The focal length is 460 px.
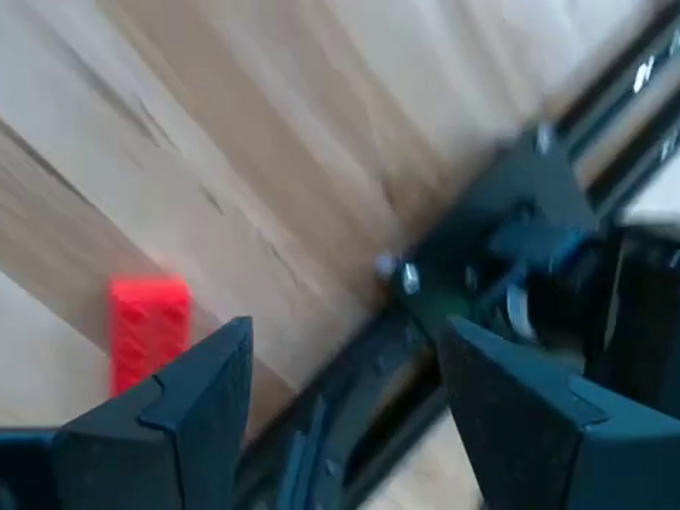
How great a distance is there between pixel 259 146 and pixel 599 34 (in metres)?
0.23

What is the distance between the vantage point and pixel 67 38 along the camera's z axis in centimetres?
17.1

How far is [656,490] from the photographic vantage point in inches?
1.96

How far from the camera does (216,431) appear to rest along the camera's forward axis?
0.07 m

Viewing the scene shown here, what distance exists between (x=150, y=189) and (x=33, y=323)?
0.08 meters

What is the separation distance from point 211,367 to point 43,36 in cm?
16.6

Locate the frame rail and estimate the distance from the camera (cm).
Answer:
(619, 94), 29.0 cm

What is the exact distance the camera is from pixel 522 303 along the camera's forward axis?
229 mm

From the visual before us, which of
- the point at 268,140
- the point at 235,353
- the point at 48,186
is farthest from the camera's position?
the point at 268,140

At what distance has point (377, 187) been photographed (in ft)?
0.81

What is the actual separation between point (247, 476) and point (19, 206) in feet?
0.56

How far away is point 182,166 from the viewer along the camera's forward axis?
0.20 metres

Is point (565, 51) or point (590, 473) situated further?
point (565, 51)

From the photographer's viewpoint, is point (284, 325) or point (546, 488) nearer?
point (546, 488)

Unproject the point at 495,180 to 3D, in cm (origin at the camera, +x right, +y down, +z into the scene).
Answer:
(8.1, -3.9, 24.9)

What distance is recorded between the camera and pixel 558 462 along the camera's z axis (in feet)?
0.21

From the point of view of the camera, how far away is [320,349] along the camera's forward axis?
0.25 meters

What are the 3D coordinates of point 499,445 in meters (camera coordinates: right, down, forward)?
(0.027, 0.033, 0.080)
